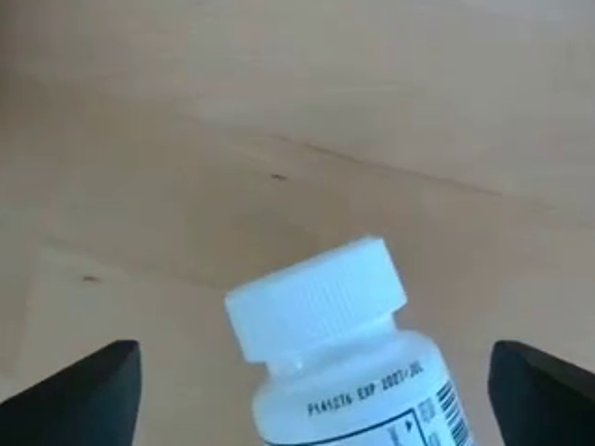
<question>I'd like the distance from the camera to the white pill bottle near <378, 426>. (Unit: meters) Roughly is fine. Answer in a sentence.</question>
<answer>That's 0.12m.</answer>
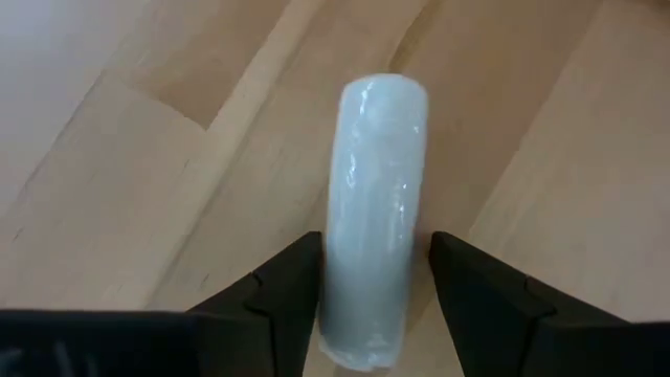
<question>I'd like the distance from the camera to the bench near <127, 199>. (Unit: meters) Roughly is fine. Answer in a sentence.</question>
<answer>That's 0.11m.</answer>
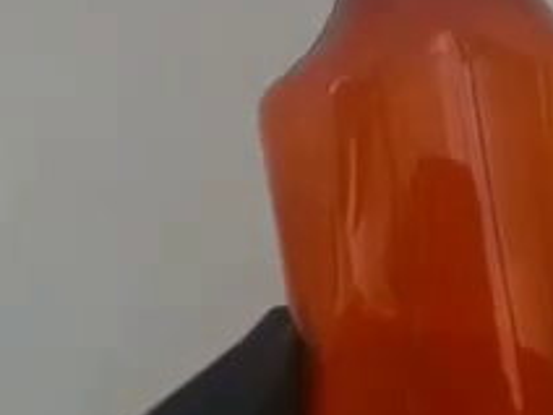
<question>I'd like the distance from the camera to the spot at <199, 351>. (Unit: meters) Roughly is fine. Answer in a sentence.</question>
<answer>That's 0.18m.</answer>
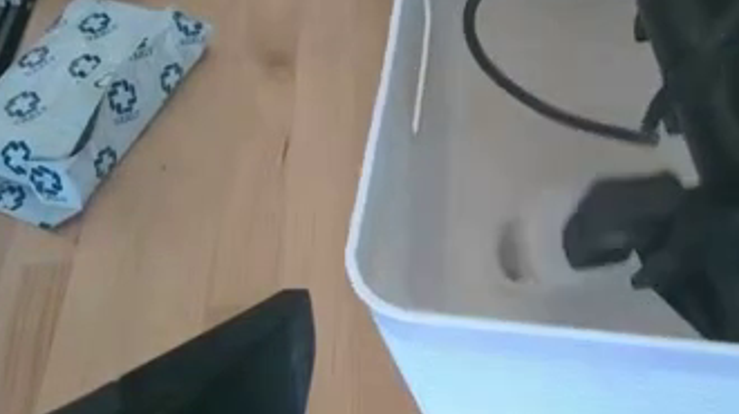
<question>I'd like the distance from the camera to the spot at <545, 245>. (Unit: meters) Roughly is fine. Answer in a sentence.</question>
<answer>That's 0.45m.</answer>
